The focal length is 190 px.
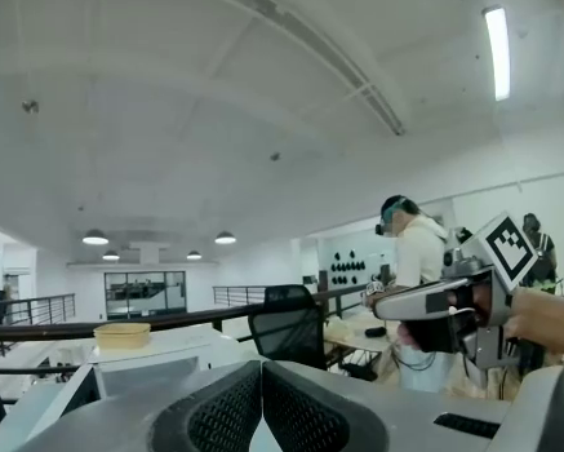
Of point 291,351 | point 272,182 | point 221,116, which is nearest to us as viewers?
point 291,351

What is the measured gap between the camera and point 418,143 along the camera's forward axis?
3152mm

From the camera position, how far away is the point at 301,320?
3.991ft

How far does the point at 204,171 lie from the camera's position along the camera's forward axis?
11.991 ft

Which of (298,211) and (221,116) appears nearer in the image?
(221,116)

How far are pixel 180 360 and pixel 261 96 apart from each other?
3.033m

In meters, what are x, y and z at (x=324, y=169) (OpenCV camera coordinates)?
(0.902, -1.196, 4.186)

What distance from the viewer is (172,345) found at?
1.518 feet

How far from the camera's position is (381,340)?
1192 mm

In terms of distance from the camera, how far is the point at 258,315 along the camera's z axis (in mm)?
1117

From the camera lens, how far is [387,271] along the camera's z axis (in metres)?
3.362

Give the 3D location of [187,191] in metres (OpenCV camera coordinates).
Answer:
(-2.046, -0.815, 4.052)

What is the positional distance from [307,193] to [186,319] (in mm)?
3867

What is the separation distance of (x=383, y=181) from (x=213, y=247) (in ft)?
15.968

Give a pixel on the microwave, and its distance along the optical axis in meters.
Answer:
(143, 363), 0.360 meters

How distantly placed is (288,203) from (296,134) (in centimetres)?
168.0

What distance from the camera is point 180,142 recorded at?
2913mm

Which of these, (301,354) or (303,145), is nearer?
(301,354)
